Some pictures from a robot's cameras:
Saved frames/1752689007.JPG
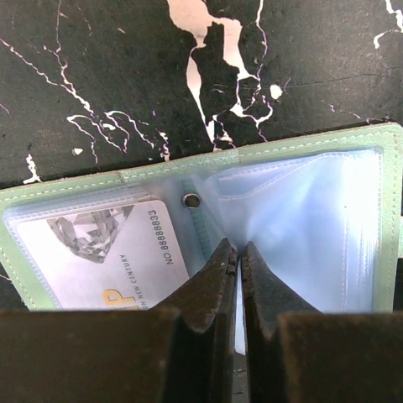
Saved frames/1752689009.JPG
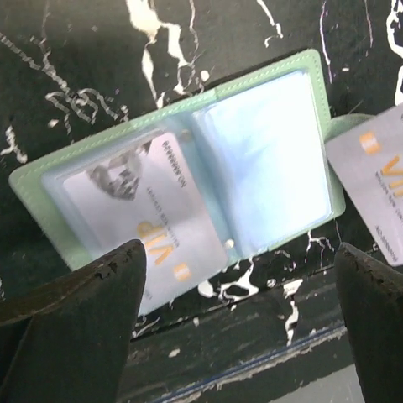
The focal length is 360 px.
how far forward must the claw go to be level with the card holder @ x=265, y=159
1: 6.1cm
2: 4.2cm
1: 6.1cm
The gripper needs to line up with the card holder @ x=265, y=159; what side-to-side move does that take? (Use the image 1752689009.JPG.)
1.3cm to the right.
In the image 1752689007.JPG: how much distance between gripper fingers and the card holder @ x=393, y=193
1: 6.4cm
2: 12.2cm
1: 6.4cm
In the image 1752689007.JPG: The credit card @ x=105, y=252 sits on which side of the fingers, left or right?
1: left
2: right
1: left
